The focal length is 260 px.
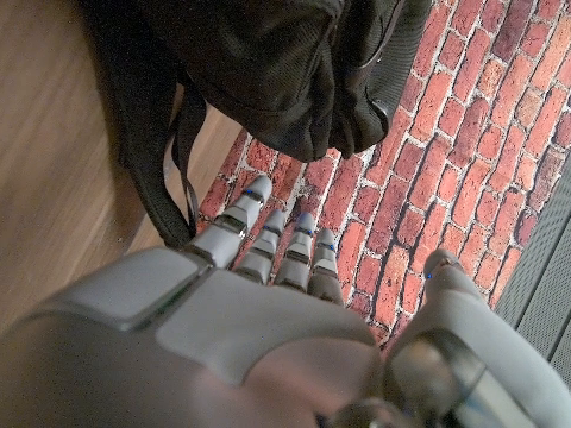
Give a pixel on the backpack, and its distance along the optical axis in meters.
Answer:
(262, 71), 0.135 meters

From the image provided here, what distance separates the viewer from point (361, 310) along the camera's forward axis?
0.610 metres

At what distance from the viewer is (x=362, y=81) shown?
7.00 inches

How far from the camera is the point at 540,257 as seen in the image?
1210 mm

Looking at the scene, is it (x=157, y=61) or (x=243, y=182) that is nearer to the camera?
(x=157, y=61)

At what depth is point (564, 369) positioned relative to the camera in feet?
3.025

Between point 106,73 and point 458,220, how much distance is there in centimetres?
74.5

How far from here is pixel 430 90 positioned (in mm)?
635

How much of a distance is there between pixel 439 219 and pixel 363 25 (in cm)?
63.5

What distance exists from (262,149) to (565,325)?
4.806ft

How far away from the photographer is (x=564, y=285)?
1.051m

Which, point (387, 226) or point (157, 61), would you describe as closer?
point (157, 61)

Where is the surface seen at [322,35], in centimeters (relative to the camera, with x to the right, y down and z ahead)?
(1.7, -7.1, 11.4)

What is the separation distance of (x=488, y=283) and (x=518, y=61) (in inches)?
22.23

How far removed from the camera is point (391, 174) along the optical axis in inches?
25.07

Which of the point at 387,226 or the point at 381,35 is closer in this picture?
the point at 381,35

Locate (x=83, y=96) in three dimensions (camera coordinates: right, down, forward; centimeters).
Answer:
(-12.3, -6.7, 18.9)

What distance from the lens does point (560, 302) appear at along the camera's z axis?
3.404 ft
